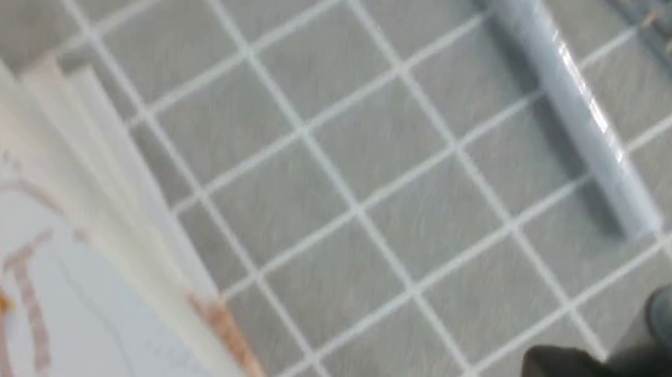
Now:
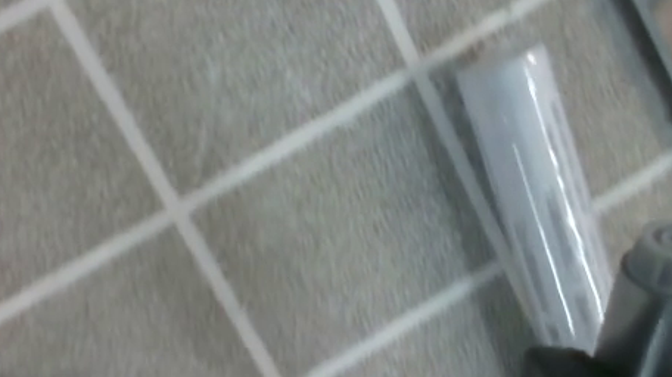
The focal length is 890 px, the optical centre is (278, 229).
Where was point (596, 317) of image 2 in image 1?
[541, 15]
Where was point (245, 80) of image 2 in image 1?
out of view
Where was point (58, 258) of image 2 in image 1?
[305, 6]
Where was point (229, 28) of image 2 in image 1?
out of view
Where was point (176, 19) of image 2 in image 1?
out of view
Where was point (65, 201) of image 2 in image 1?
out of view
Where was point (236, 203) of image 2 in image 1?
out of view
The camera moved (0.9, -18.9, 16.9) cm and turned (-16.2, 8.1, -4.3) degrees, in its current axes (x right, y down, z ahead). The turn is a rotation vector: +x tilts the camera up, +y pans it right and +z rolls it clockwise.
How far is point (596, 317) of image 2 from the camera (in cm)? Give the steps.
Same point in image 1: (541, 15)
Lens distortion: small
Without the rotation = (541, 15) rotated by (16.2, -8.1, 4.3) degrees = (456, -247)
Disparity in y = -247 − 317 = -564 px
Pixels from centre = -247 − 229 = -476 px
Depth = (focal length × move down − pixels from centre × move ahead) ÷ disparity = (890 × (-18.9) − (-476) × 16.9) ÷ (-564) = (-16821 − (-8044.4)) ÷ (-564) = -8776.6 ÷ (-564) = 15.6 cm
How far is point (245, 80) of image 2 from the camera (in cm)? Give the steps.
Same point in image 1: out of view, so can't triangulate
Depth ≈ 14.5 cm
